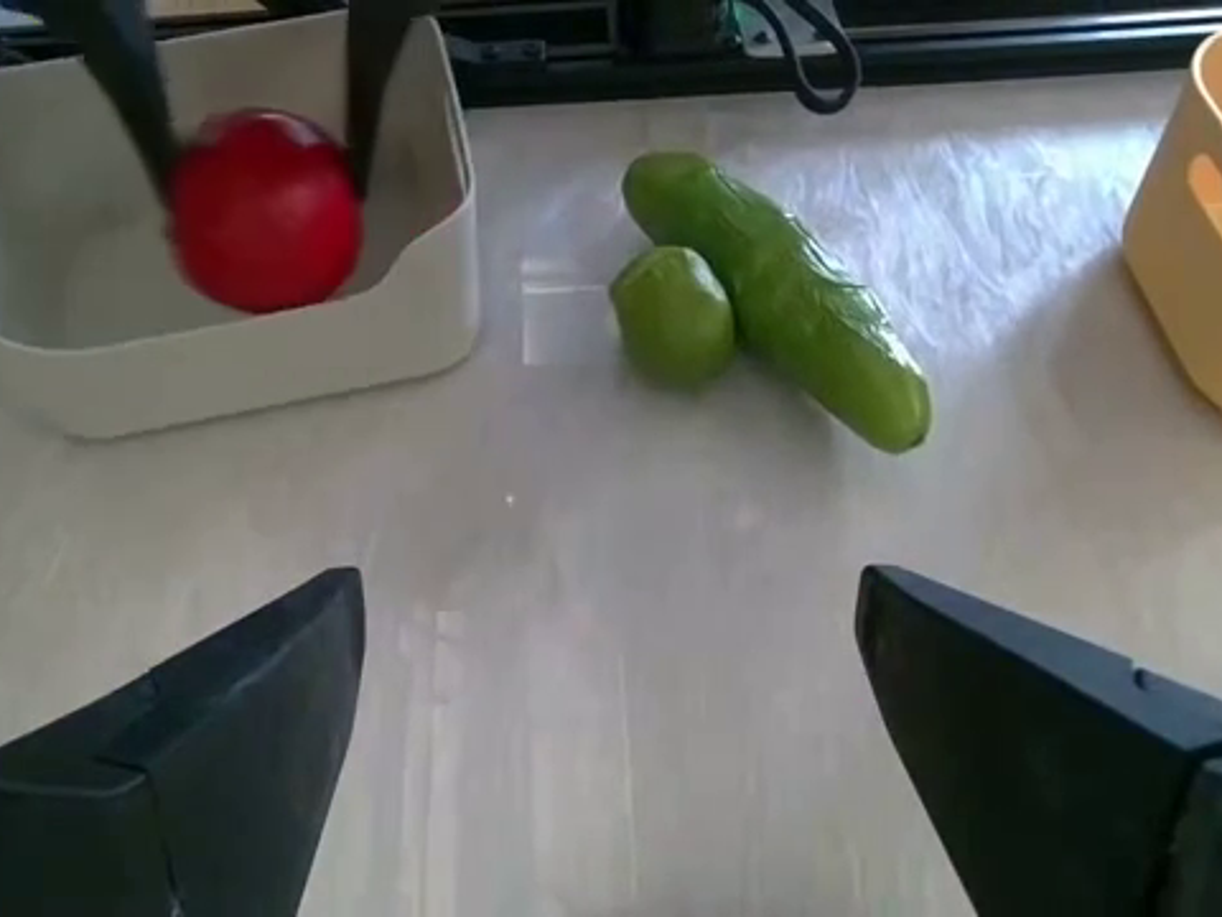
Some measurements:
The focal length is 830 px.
**Question:** If the gripper were directly over the cucumber at pixel (813,319) but should be over the red tomato at pixel (263,194), which way should it shift to correct the error, left or right?
**Answer:** left

**Question:** Moving a pointer leftward across the image, is the red tomato at pixel (263,194) reached after the cucumber at pixel (813,319)?
**Answer:** yes

**Question:** Relative to the basket at pixel (42,284), is steering to the left a move toward or away from it?
**Answer:** toward

